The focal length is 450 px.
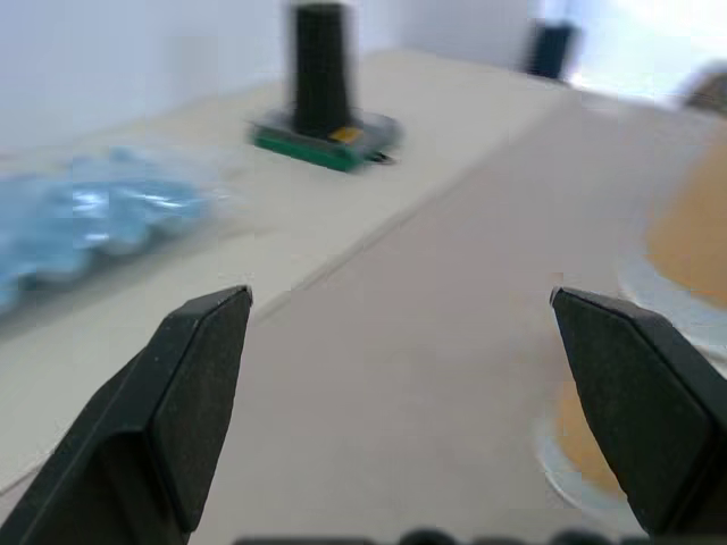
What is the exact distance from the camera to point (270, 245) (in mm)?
359

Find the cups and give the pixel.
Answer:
(680,227)

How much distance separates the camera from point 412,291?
1.063 feet

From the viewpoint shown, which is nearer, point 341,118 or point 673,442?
point 673,442

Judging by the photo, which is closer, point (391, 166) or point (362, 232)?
point (362, 232)

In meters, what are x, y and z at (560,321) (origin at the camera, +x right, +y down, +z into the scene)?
(0.044, 0.010, 0.099)

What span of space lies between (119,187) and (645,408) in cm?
34.4

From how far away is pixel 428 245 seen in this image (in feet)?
1.22

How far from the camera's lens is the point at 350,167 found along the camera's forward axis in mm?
470

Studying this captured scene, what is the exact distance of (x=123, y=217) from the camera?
29.8 centimetres

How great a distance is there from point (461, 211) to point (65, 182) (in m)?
0.32

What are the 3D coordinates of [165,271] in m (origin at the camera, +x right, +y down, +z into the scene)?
(-0.143, -0.002, 0.324)

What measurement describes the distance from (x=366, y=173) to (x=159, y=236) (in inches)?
8.50

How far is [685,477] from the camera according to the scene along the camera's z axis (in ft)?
0.20

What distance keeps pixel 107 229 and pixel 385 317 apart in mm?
191

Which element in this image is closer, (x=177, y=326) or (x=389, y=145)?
(x=177, y=326)

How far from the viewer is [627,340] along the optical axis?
2.94 inches

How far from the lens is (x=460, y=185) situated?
46.1cm
